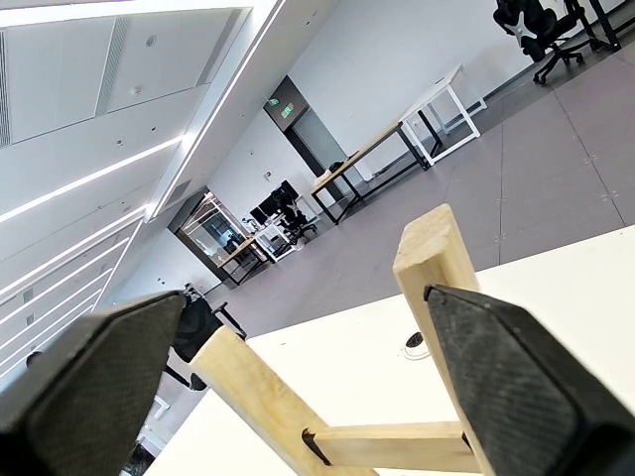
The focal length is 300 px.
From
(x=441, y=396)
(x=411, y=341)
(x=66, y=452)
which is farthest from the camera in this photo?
(x=411, y=341)

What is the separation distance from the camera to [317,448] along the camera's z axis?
0.221 metres

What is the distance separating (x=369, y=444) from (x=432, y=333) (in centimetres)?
11.5

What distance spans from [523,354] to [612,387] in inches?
10.99

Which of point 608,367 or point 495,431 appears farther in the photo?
point 608,367

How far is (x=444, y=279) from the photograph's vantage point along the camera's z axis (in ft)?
0.364

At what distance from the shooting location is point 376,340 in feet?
1.656

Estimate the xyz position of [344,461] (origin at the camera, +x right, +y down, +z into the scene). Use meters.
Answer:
(0.023, 0.138, 0.214)

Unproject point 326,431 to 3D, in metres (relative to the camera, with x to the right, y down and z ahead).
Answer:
(0.011, 0.121, 0.220)

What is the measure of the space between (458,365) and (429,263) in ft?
0.133

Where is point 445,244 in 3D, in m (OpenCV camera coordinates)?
(0.049, -0.008, 0.111)

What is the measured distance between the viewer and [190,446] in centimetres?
69.9

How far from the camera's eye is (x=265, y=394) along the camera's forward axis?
229 mm

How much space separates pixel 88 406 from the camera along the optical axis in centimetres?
5.7

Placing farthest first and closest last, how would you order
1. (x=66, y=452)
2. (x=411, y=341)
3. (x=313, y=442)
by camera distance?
(x=411, y=341) → (x=313, y=442) → (x=66, y=452)

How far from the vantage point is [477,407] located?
7.4cm

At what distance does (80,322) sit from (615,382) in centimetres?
35.1

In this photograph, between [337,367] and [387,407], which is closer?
[387,407]

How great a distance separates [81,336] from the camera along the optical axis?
0.063 m

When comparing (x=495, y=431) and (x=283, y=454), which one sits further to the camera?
(x=283, y=454)

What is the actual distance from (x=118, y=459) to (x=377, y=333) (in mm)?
485

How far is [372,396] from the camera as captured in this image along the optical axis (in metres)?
0.417
